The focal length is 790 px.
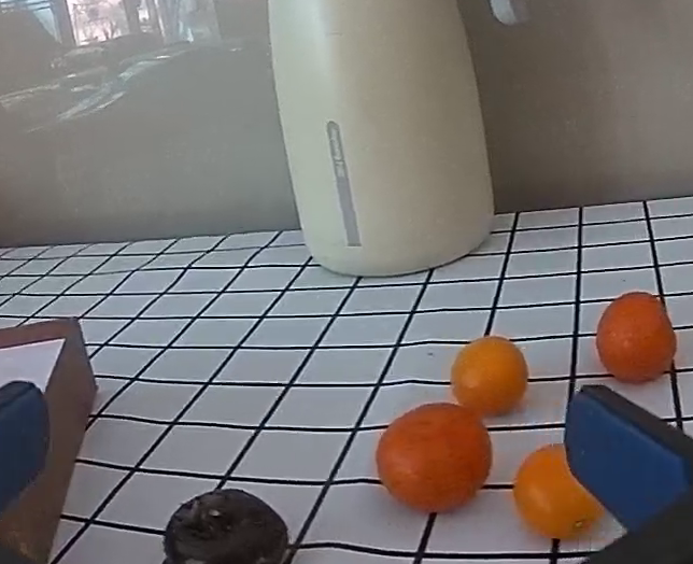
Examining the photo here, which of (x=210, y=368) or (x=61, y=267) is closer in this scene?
(x=210, y=368)

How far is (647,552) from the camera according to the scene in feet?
0.228

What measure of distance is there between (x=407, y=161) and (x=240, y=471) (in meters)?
0.223

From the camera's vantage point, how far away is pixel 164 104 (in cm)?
65.9

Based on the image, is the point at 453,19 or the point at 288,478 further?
the point at 453,19

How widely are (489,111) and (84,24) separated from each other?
14.09 inches

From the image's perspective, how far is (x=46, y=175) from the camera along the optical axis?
0.725 metres

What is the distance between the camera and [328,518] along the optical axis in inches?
11.68

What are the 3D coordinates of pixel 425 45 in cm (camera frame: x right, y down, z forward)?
(4.8, -13.9, 46.2)

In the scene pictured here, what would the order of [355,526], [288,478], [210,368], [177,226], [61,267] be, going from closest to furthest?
1. [355,526]
2. [288,478]
3. [210,368]
4. [61,267]
5. [177,226]

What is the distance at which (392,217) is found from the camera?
48.6 centimetres

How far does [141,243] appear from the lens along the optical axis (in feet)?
2.186

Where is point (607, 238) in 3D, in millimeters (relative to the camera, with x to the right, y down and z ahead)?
(167, -26, 495)

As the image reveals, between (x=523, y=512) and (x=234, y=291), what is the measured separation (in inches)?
12.20

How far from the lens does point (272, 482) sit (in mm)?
325

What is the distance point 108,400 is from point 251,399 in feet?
0.271

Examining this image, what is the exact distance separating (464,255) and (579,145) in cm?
13.7

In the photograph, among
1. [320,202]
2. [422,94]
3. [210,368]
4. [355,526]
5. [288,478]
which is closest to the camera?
[355,526]

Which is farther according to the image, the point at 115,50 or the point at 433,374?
the point at 115,50

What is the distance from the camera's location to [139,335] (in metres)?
0.486

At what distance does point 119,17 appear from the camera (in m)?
0.641

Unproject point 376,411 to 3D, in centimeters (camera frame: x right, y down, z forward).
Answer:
(1.4, 5.9, 36.4)

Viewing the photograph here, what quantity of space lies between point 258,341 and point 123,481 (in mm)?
136
